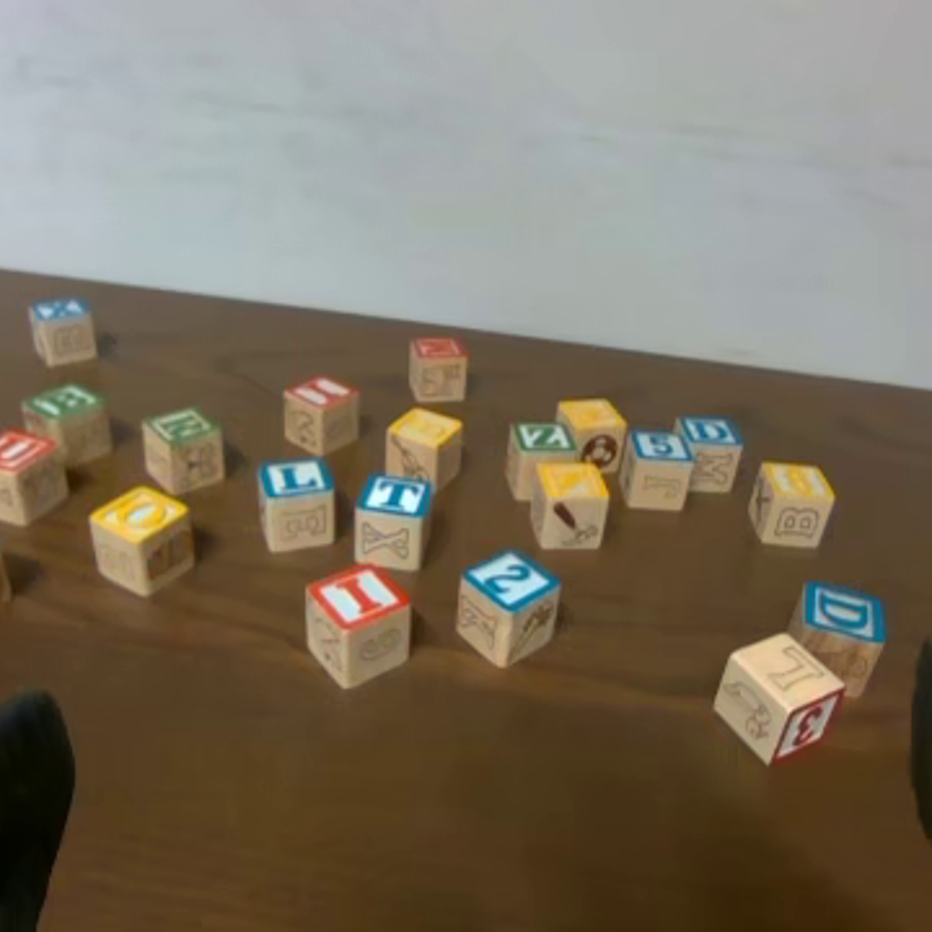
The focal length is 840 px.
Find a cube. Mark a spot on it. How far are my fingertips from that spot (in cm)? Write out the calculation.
Where the fingertips would meet: at (482, 771), depth ≈ 9.5 cm
Cube: at (783, 689), depth ≈ 29.7 cm
Forward = object depth − fingertip depth = 29.7 − 9.5 = 20.2 cm
Right of the fingertips ≈ 10.6 cm
Down from the fingertips ≈ 4.6 cm
Distance = √(forward² + right² + down²) = √(20.2² + 10.6² + 4.6²) = 23.3 cm
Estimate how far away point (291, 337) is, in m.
0.59
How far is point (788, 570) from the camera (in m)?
0.41
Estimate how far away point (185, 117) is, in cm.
57.6
